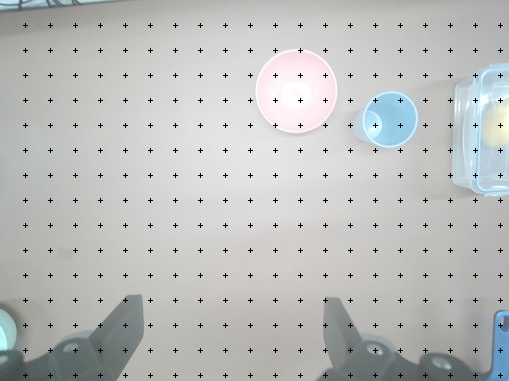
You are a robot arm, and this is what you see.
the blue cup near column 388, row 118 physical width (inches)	3.4
